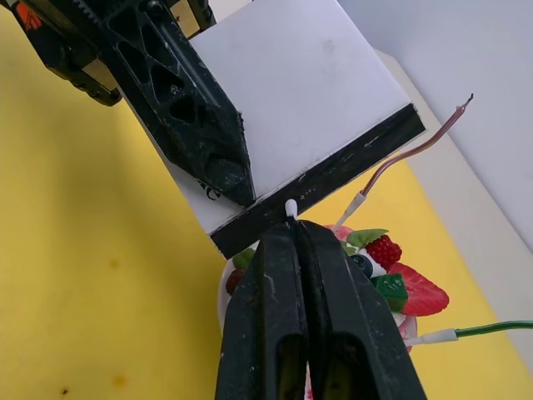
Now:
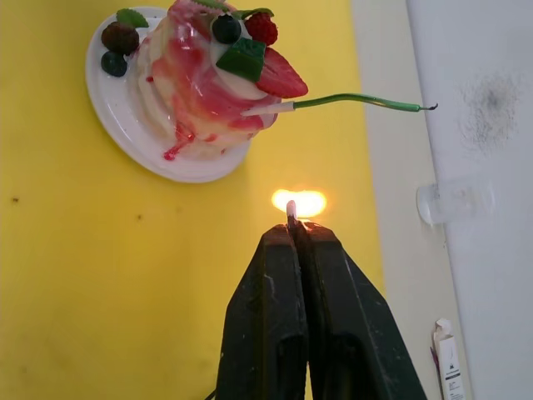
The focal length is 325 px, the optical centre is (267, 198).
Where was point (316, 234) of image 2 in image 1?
on the gripper
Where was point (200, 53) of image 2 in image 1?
hidden
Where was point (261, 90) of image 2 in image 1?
[405, 315]
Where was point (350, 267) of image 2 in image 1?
on the gripper
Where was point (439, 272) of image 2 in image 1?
out of view
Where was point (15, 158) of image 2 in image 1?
out of view
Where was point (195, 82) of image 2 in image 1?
hidden
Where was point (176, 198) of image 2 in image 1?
out of view
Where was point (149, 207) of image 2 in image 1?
out of view
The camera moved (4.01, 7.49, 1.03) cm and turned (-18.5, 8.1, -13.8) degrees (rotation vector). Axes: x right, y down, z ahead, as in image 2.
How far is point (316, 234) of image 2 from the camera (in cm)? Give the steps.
Same point in image 1: it moves with the camera, so can't triangulate
Estimated depth ~ 8.2 cm
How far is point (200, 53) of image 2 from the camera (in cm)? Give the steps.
Same point in image 1: hidden, so can't triangulate
Estimated depth ~ 16.3 cm
